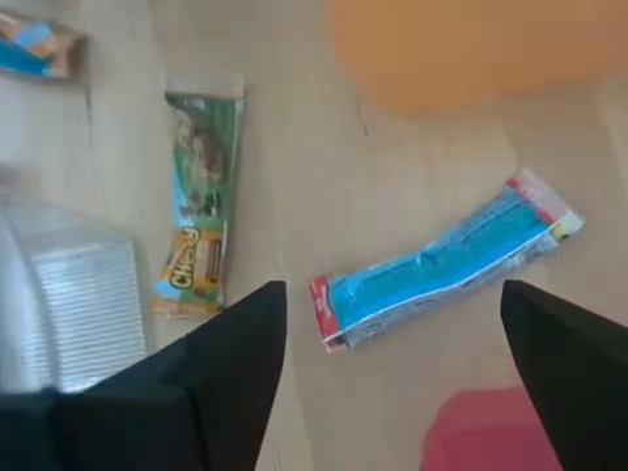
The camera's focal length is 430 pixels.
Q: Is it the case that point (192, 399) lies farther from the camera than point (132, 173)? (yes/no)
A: No
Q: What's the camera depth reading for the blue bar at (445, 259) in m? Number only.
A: 0.202
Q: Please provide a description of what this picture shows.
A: Several wrapped bars lie on a pale wooden-looking surface, with orange, red and silvery objects partly visible around them and two black gripper fingers at the bottom.
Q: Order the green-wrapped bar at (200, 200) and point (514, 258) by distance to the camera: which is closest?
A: point (514, 258)
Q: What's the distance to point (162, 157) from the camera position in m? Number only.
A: 0.266
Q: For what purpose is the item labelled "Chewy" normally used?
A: It is normally eaten as a snack.
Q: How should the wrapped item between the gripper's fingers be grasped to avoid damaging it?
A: Gently, across its narrow width.
